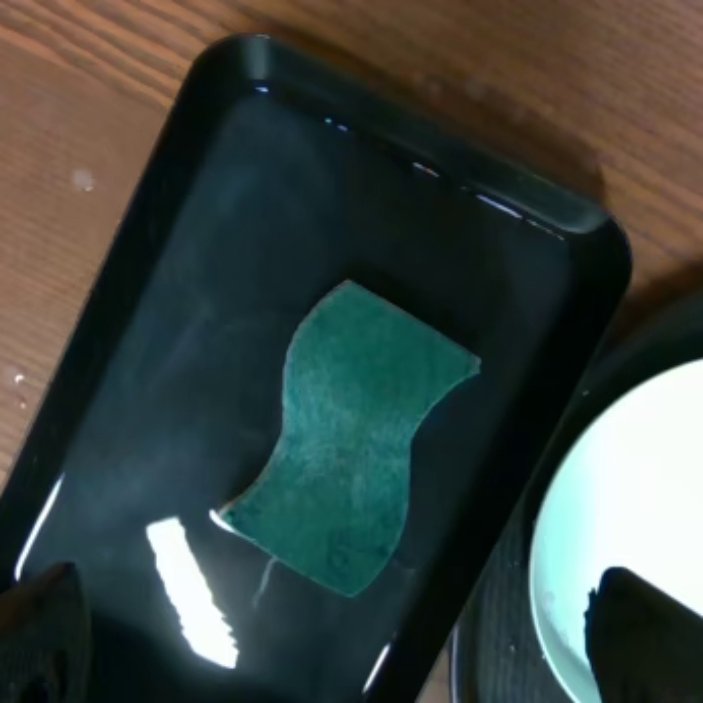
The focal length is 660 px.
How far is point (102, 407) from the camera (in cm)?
29.2
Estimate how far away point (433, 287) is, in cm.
29.4
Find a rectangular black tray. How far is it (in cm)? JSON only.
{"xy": [309, 192], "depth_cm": 28.8}
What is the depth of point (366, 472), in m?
0.27
